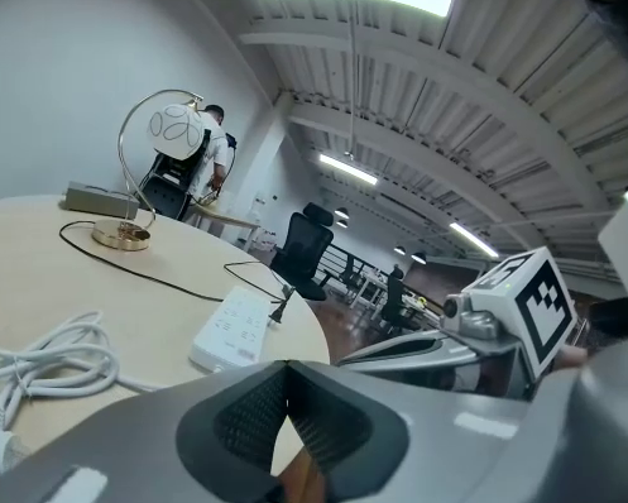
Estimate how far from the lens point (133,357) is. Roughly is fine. About 0.13 metres
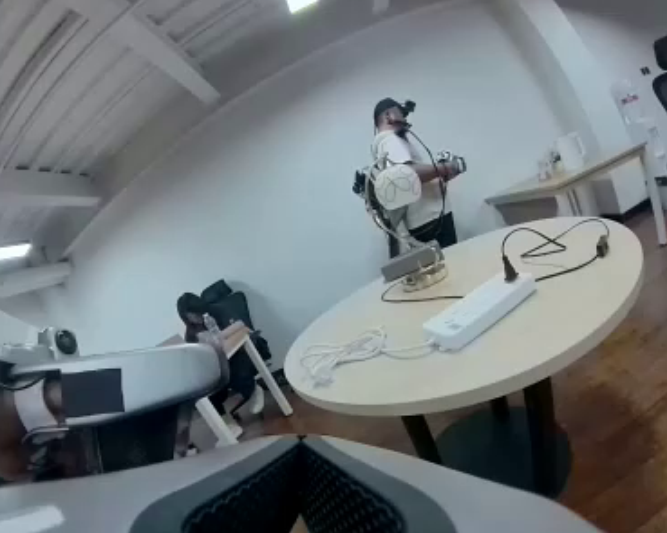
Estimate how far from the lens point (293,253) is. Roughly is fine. About 2.30 metres
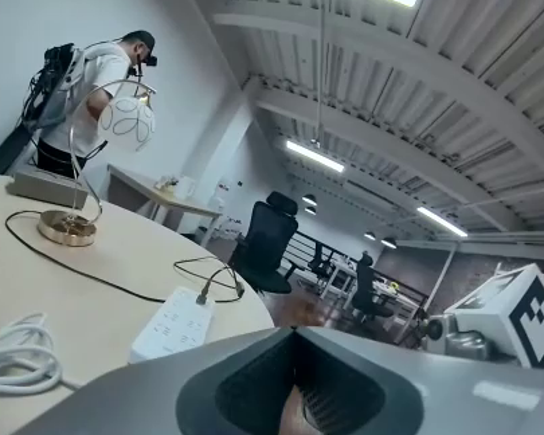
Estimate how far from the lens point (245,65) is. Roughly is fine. About 2.60 metres
